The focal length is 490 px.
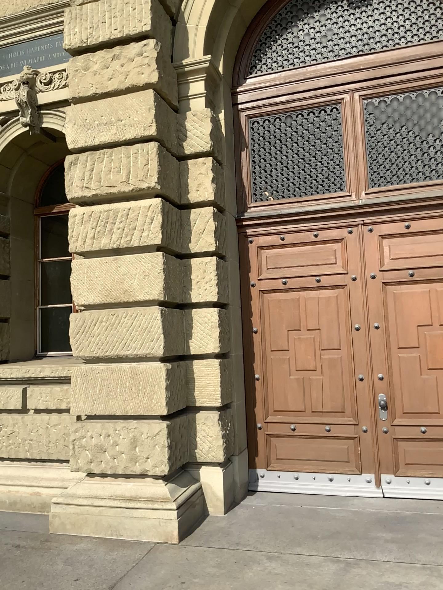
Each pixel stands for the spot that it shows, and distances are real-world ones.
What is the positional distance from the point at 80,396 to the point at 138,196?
6.32 ft

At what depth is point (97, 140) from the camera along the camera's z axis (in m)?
4.67

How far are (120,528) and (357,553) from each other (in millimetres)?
1934

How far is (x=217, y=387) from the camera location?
4.85 metres

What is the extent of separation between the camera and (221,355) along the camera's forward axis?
4926mm

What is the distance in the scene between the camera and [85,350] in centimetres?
447

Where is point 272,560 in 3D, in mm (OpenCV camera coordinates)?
(381, 2002, 3623)

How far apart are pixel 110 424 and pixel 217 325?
1.36m

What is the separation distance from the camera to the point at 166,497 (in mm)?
4113

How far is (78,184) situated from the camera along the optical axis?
4.61 m

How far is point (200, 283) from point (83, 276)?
111 centimetres

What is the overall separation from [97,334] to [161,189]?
1.52m

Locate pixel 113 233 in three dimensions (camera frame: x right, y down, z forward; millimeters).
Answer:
(-996, -518, 4559)

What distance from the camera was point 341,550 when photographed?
3777 mm

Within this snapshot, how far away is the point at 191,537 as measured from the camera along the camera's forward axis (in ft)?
13.9

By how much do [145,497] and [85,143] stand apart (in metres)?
3.26

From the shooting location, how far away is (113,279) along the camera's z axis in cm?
453

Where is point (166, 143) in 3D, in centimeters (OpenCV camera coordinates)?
(-53, -142, 480)
